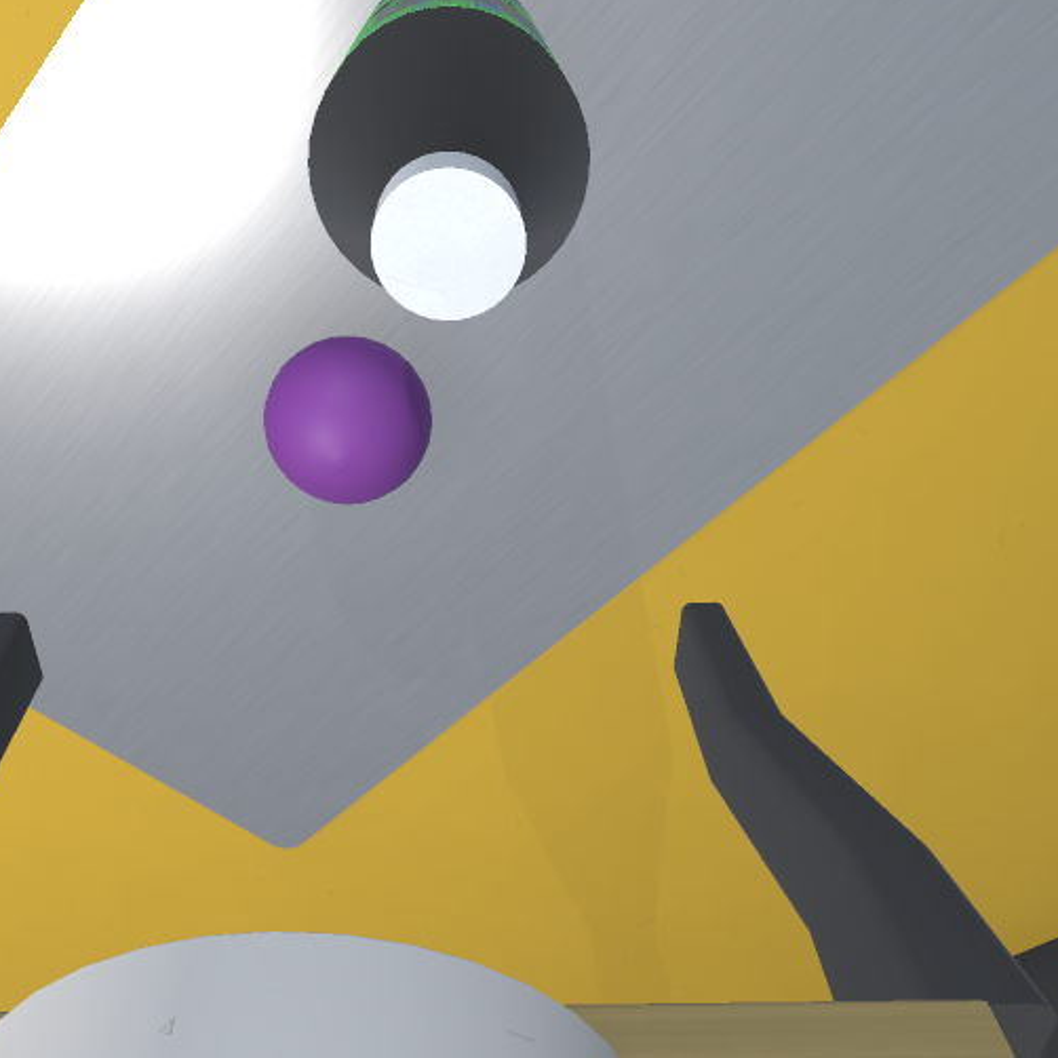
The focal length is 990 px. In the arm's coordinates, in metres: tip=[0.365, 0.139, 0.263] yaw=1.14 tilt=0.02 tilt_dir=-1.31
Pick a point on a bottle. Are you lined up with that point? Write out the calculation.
Bottle: pixel (449, 106)
Spot straight below the gripper: (412, 183)
Error right in the picture ≈ 0.014 m
Error up in the picture ≈ 0.057 m
Picture right, in the arm's axes = (cos(yaw), sin(yaw)) = (cos(1.14), sin(1.14)) = (0.418, 0.909)
Picture up, in the arm's axes = (-sin(yaw), cos(yaw)) = (-0.909, 0.418)
Move = error right × picture right + error up × picture up = 0.014 × (0.418, 0.909) + 0.057 × (-0.909, 0.418) = (-0.046, 0.037) m
New position = tip + move = (0.365, 0.139) + (-0.046, 0.037) = (0.319, 0.176) m
Length of the move = √((-0.046)² + 0.037²) = 0.059 m
Lined up (within 0.02 m)? 0.059 ≥ 0.02, so no
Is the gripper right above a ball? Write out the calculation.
Ball: pixel (348, 420)
Spot straight below the gripper: (412, 183)
Error right in the picture ≈ -0.024 m
Error up in the picture ≈ -0.069 m
Picture right, in the arm's axes = (cos(yaw), sin(yaw)) = (cos(1.14), sin(1.14)) = (0.418, 0.909)
Picture up, in the arm's axes = (-sin(yaw), cos(yaw)) = (-0.909, 0.418)
Move = error right × picture right + error up × picture up = -0.024 × (0.418, 0.909) + (-0.069) × (-0.909, 0.418) = (0.053, -0.051) m
New position = tip + move = (0.365, 0.139) + (0.053, -0.051) = (0.418, 0.088) m
Length of the move = √(0.053² + (-0.051)²) = 0.074 m
Lined up (within 0.02 m)? 0.074 ≥ 0.02, so no
